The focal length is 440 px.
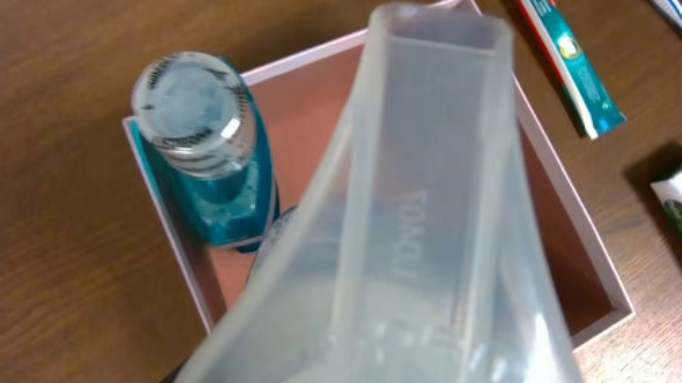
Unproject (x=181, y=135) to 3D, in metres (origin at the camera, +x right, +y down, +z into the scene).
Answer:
(-0.044, -0.015, 0.122)

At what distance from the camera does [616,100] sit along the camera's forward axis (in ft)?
1.13

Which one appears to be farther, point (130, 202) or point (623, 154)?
point (623, 154)

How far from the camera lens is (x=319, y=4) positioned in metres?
0.33

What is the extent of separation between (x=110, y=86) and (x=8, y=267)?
0.13 meters

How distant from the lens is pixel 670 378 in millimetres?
308

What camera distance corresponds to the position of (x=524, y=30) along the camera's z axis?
1.139ft

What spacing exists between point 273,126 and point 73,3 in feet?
0.55

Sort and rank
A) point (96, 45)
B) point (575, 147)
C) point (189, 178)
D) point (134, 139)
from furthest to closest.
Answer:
point (575, 147)
point (96, 45)
point (134, 139)
point (189, 178)

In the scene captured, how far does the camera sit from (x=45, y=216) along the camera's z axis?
0.933 ft

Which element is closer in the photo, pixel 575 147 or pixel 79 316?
pixel 79 316

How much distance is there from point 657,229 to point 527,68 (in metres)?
0.16

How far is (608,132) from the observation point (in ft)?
1.11

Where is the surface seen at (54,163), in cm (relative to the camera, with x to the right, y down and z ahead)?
(-18.9, -1.8, 29.1)

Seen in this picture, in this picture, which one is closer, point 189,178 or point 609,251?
point 189,178

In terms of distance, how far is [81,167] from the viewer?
0.959ft

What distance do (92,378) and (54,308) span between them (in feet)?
0.16

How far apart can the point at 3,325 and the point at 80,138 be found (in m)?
0.13

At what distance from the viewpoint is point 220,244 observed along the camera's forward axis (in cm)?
16.8

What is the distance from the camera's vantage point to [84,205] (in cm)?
28.8

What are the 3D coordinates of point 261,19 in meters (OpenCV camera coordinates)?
(-0.059, -0.127, 0.326)

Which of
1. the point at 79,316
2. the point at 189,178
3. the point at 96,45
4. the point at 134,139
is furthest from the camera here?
the point at 96,45

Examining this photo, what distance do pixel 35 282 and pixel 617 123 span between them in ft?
1.39
